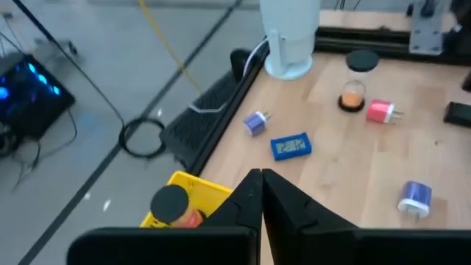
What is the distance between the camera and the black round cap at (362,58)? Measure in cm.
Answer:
35.8 cm
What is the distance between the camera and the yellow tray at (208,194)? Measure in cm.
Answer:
35.2 cm
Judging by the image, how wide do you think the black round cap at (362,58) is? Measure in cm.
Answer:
4.5 cm
